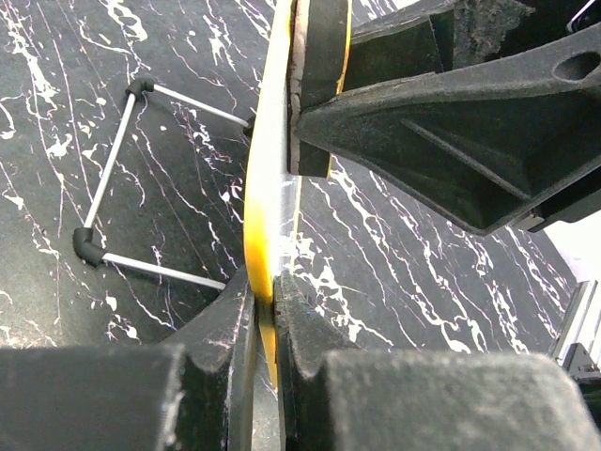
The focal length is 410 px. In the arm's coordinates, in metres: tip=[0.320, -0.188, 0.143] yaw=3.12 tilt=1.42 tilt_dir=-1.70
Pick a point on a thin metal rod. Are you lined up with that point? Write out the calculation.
Thin metal rod: at (121, 260)
Where the gripper would land if it went straight down: (145, 349)
Offset right in the image ~ -0.025 m
Offset up in the image ~ 0.051 m
Image right, in the arm's axes = (cos(yaw), sin(yaw)) = (cos(3.12), sin(3.12)) = (-1.000, 0.022)
Image up, in the arm's axes = (-sin(yaw), cos(yaw)) = (-0.022, -1.000)
Move = offset right * image right + offset up * image up = -0.025 * (-1.000, 0.022) + 0.051 * (-0.022, -1.000) = (0.024, -0.052) m
Target = tip + move = (0.320, -0.188) + (0.024, -0.052) = (0.344, -0.240) m
Distance to move = sqrt(0.024**2 + (-0.052)**2) = 0.057 m
Lined up (within 0.02 m)? 0.057 >= 0.02, so no
